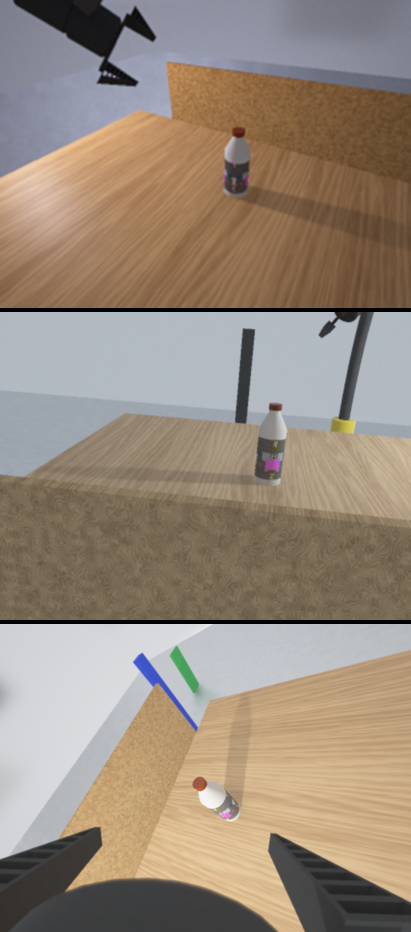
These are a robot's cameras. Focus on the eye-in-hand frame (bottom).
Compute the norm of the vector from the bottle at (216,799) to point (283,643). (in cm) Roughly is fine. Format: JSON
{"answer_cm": 265}

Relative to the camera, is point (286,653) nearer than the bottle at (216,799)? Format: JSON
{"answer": false}

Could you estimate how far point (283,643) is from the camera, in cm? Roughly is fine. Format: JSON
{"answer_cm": 208}

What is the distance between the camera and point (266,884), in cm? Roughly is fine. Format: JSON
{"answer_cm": 37}

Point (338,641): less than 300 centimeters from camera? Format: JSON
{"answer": true}

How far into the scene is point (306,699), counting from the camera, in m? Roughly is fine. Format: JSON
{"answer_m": 0.55}

